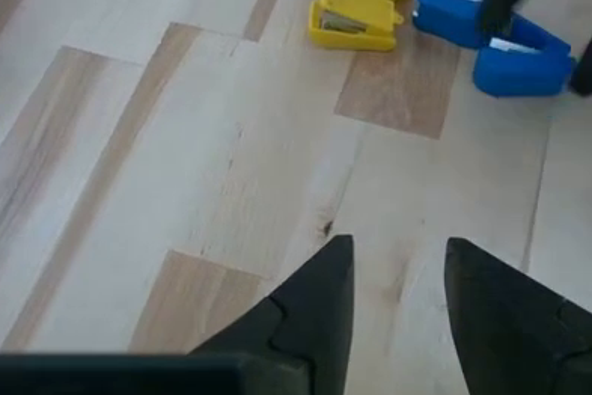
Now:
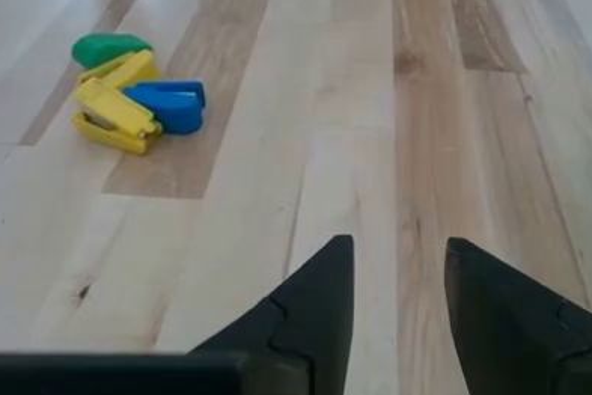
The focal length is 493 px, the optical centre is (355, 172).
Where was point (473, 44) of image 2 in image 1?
out of view
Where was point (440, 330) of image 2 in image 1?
out of view
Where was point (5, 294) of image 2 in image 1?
[255, 216]
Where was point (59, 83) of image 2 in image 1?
out of view
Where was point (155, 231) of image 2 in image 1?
[393, 170]
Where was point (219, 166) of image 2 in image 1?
[455, 99]
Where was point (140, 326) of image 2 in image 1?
[385, 277]
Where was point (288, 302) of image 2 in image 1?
on the gripper
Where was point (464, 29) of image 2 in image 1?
out of view
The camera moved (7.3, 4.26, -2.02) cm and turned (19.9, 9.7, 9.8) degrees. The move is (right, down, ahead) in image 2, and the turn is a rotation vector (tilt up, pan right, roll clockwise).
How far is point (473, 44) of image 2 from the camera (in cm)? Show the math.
Match in image 1: out of view, so can't triangulate
Estimated depth ≈ 32.0 cm
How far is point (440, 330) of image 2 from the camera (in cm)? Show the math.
Match in image 1: out of view, so can't triangulate
Estimated depth ≈ 18.5 cm
